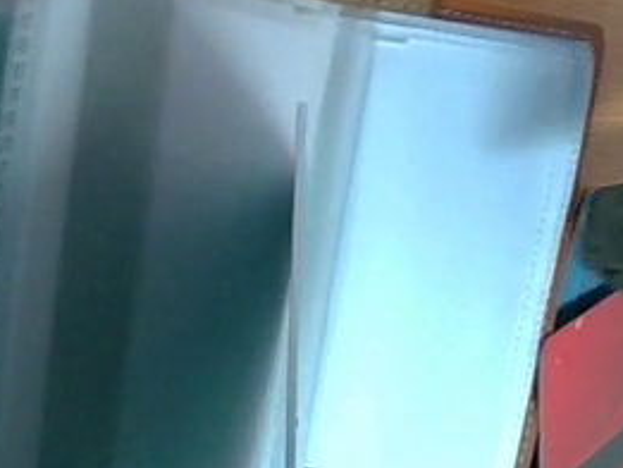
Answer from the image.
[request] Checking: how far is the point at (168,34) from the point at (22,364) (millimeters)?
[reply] 38 millimeters
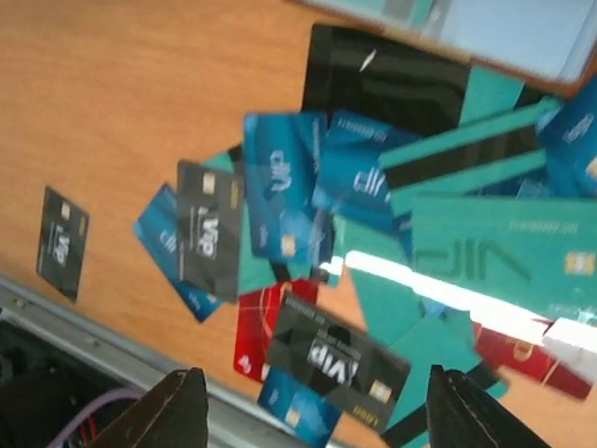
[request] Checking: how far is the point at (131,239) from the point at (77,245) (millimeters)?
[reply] 64 millimeters
